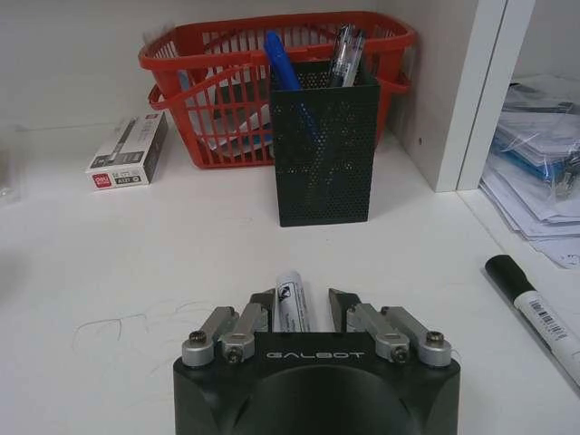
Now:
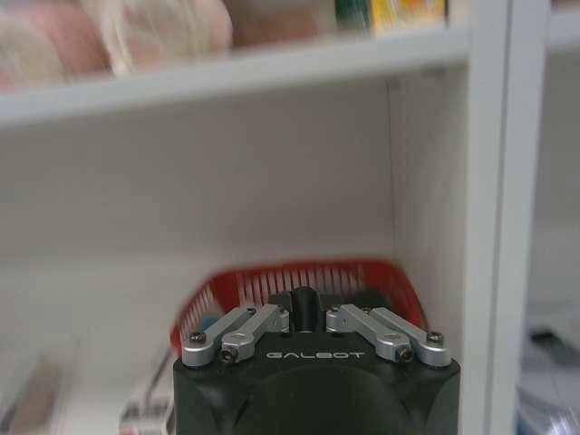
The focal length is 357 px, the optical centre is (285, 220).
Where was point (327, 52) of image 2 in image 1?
out of view
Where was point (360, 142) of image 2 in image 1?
out of view
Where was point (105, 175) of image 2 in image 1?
out of view
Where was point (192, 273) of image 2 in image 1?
[145, 36]
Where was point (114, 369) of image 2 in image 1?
[68, 146]
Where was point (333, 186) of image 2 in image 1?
out of view
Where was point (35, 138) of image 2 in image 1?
out of view
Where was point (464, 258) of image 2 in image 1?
out of view
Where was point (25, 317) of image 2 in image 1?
out of view
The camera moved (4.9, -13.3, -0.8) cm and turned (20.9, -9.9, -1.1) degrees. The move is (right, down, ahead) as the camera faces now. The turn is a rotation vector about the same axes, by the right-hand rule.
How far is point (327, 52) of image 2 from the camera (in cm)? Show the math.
Same point in image 1: out of view, so can't triangulate
Depth ≈ 19.5 cm
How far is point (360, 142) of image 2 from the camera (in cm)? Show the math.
Same point in image 1: out of view, so can't triangulate
Depth ≈ 43.9 cm
